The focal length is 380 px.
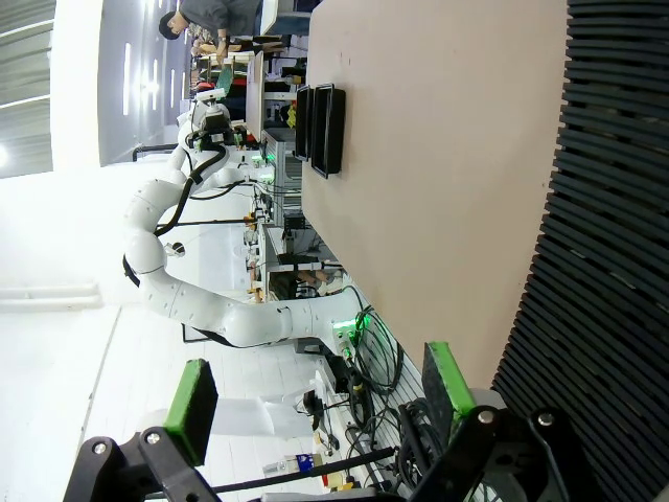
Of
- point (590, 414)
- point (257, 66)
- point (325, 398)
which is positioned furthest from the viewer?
point (257, 66)

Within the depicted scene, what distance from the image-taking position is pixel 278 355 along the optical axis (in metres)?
3.71

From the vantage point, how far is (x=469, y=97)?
0.34 m

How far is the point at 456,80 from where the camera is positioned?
1.173 feet

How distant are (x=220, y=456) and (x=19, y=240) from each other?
3.71 meters

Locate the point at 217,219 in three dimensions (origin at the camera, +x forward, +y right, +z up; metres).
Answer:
(3.027, -0.984, 0.342)

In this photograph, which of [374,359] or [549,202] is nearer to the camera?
[549,202]

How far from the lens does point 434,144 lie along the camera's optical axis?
413 mm

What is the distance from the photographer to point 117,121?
404.2 centimetres

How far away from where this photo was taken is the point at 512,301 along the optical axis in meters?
0.31

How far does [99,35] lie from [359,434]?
4.41m

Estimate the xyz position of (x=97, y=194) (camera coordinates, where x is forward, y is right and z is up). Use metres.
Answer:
(3.635, -2.694, 0.748)

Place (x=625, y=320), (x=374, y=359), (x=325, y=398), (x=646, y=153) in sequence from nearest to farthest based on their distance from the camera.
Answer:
(x=646, y=153) < (x=625, y=320) < (x=374, y=359) < (x=325, y=398)

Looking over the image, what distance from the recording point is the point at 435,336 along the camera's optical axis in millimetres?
441

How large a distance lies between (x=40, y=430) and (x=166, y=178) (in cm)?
294.7

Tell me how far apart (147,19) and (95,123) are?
8.717ft

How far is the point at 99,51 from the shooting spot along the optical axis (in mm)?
3129

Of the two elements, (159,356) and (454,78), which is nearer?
(454,78)

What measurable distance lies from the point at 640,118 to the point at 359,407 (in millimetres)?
1114

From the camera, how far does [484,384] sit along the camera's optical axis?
0.35m

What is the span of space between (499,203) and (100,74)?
4536mm

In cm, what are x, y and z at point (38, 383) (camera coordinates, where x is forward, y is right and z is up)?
(273.4, -292.2, -120.4)

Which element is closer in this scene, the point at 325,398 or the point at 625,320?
the point at 625,320
